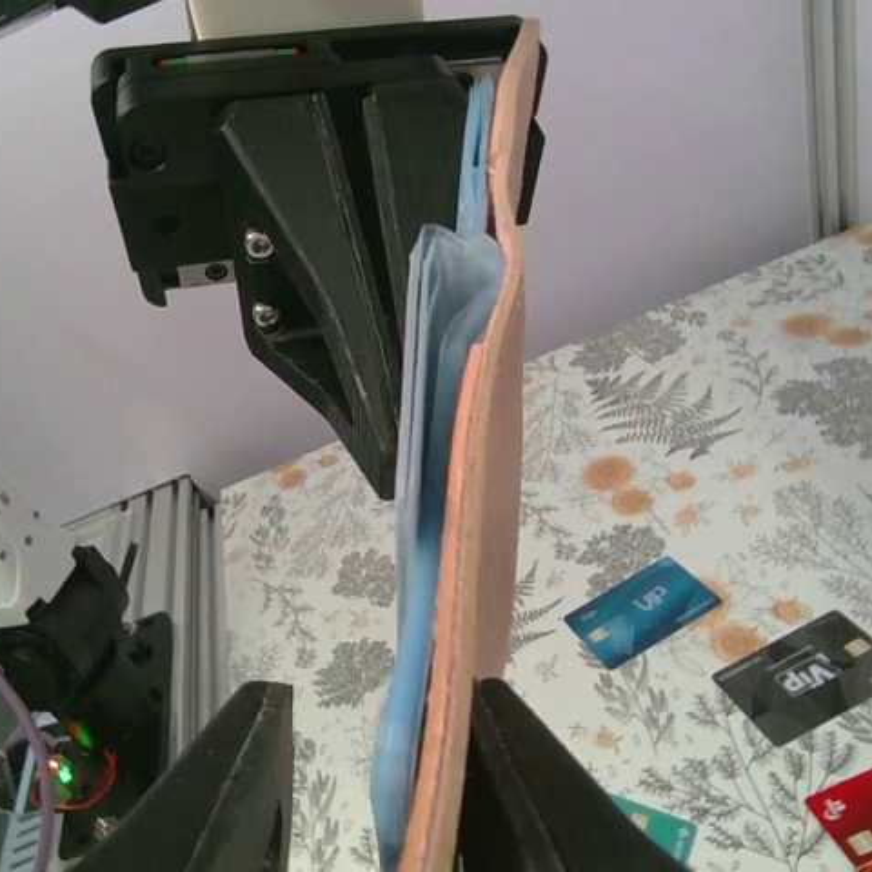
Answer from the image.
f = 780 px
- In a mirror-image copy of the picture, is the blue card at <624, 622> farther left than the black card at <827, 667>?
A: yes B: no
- B
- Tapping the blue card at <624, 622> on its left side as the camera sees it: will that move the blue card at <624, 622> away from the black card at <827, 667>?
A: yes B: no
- B
